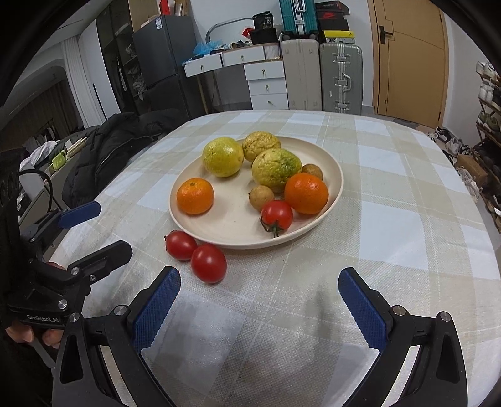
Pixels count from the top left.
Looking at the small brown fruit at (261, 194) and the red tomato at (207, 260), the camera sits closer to the red tomato.
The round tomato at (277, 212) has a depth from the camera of 17 cm.
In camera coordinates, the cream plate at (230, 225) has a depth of 21 cm.
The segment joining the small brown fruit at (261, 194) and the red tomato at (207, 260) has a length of 9 cm.
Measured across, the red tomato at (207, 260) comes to 3 cm.
